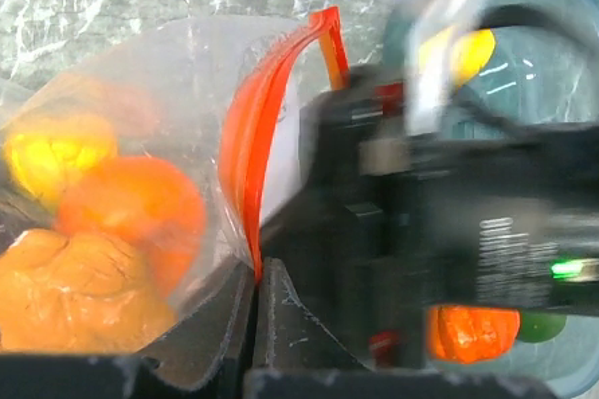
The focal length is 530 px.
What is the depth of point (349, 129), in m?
0.154
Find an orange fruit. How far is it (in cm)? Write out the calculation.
Position in the image: (139, 199)
Edges: (83, 177), (199, 248)
Span in pixels = √((199 − 83)² + (248 − 177)²) = 136 px
Real span ≈ 6.8 cm
Distance = focal length × real span ÷ span in pixels = 530 × 6.8 ÷ 136 = 26.5 cm
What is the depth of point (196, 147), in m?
0.367
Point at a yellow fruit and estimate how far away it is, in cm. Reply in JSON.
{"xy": [49, 149], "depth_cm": 26.9}
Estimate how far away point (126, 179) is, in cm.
25.7
